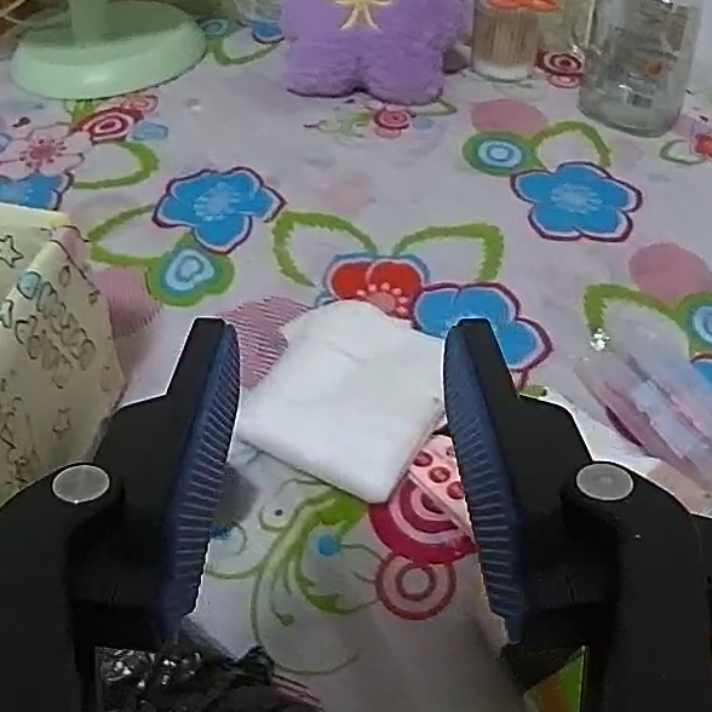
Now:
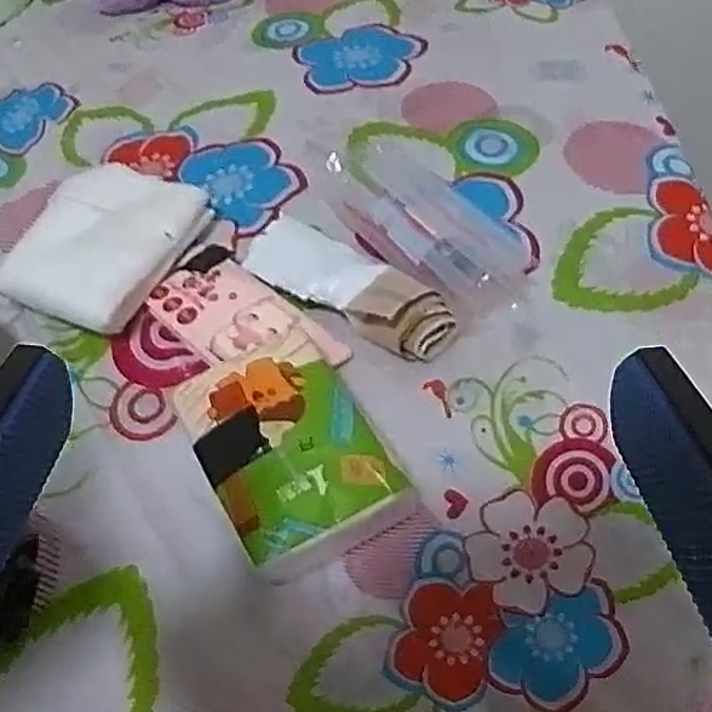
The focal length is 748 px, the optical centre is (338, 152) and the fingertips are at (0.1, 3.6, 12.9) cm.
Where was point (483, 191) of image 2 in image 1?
out of view
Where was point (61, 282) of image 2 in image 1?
[323, 442]
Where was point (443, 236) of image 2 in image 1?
[708, 433]
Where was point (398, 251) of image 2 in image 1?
[661, 441]
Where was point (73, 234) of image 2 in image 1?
[327, 384]
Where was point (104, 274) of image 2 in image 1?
[373, 440]
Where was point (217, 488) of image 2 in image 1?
[531, 689]
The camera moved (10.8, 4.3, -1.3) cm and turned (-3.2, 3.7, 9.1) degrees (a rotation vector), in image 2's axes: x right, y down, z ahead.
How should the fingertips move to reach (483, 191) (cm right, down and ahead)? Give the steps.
Same point in image 1: out of view, so can't triangulate
Estimated depth ≈ 35.0 cm
Right of the camera = (x − centre x) × depth ÷ focal length = (483 − 338) × 35.0 ÷ 748 = 6.8 cm
Down from the camera = (y − centre y) × depth ÷ focal length = (191 − 152) × 35.0 ÷ 748 = 1.8 cm
Offset = (right, down, depth) − fingertips = (6.8, 1.8, 35.0) − (0.1, 3.6, 12.9) = (6.7, -1.8, 22.1) cm
Is that point where the fingertips would close? no
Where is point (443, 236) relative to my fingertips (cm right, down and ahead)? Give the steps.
Same point in image 1: (708, 433)
Lens distortion: too large to triangulate
Estimated depth ≈ 28.8 cm
Right of the camera = (x − centre x) × depth ÷ focal length = (443 − 338) × 28.8 ÷ 748 = 4.0 cm
Down from the camera = (y − centre y) × depth ÷ focal length = (236 − 152) × 28.8 ÷ 748 = 3.2 cm
Offset = (right, down, depth) − fingertips = (4.0, 3.2, 28.8) − (0.1, 3.6, 12.9) = (3.9, -0.4, 15.9) cm
Is that point where the fingertips would close? no
